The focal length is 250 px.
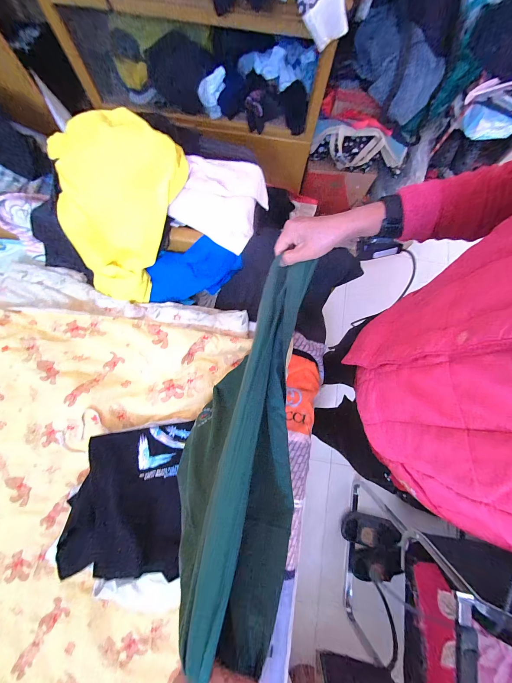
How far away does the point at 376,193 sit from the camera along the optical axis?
130.6 centimetres

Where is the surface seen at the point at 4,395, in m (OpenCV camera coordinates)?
(-0.676, 0.146, 0.684)

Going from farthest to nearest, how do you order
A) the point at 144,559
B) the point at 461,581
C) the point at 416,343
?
the point at 461,581, the point at 144,559, the point at 416,343

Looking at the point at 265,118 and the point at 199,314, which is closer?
the point at 199,314

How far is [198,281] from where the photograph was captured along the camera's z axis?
75.0cm

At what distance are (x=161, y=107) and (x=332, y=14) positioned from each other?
642 millimetres

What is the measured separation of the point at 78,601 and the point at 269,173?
154.3cm

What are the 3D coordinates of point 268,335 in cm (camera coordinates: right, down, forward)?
(2.1, -1.1, 44.1)

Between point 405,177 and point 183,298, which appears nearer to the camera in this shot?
point 183,298

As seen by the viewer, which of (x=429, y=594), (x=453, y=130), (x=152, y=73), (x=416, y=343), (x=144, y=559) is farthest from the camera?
(x=453, y=130)

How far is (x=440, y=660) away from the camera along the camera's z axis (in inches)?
27.63

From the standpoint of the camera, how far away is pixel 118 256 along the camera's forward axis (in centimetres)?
67.3

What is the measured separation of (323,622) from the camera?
42.81 inches

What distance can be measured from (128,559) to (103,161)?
2.954 feet

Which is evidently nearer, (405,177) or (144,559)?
(144,559)

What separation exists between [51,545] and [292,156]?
152.4 cm

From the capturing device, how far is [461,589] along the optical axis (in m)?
0.65

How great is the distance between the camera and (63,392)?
0.69 meters

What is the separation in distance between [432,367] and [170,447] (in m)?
0.63

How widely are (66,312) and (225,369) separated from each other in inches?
18.87

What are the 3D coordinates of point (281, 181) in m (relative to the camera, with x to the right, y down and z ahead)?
(0.120, -0.744, 1.184)

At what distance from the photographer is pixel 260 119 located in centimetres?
100.2

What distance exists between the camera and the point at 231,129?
3.278 ft
